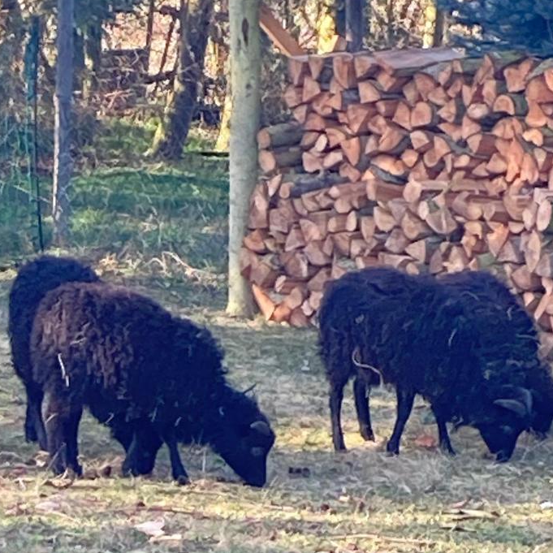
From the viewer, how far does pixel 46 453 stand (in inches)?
335

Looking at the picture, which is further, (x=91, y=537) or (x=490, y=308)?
(x=490, y=308)

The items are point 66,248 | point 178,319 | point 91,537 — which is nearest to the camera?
point 91,537

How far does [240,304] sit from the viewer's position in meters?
13.3

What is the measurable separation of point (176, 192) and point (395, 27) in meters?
5.11

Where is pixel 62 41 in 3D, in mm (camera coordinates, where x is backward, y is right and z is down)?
(-14430, -2007, -2205)

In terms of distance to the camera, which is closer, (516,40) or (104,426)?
(104,426)

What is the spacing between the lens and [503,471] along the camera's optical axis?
8587 mm

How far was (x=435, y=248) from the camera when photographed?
12191 millimetres

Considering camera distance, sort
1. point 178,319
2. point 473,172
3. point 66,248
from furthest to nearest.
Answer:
point 66,248 → point 473,172 → point 178,319

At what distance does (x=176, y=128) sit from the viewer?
20.8 m

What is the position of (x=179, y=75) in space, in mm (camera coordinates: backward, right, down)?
(-20533, -1302, -2679)

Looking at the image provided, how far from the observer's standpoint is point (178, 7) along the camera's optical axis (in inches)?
846

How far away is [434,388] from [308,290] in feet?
13.9

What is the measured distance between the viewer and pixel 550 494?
8.04 m

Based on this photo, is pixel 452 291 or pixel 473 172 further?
pixel 473 172

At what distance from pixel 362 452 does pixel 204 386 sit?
1.30 m

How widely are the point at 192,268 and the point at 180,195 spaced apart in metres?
4.04

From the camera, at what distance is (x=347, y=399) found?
34.1 feet

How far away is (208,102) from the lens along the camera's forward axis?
22.2 metres

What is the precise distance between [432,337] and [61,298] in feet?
7.05

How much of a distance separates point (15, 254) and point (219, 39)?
283 inches

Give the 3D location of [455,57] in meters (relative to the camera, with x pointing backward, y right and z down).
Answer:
(-12.74, 1.49, -1.82)
